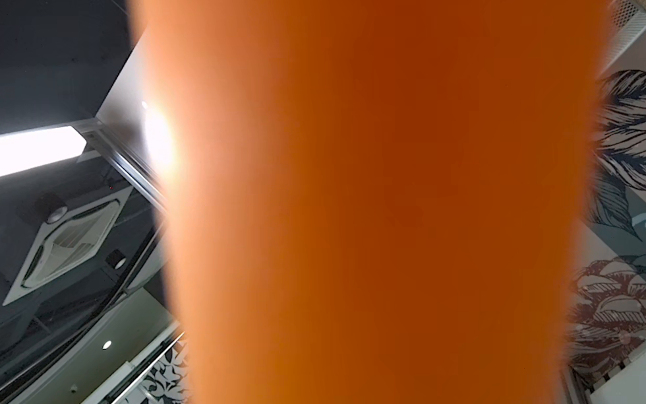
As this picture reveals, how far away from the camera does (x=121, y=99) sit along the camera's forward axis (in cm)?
87.5

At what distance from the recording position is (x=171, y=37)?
0.061 m

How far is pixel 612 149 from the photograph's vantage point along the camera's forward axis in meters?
0.643

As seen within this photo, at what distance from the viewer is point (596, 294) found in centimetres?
71.1

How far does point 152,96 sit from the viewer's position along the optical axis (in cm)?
6.7

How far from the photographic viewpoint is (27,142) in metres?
0.727

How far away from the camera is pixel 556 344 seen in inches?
2.77

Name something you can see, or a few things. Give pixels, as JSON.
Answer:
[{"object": "paper", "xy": [370, 107]}]
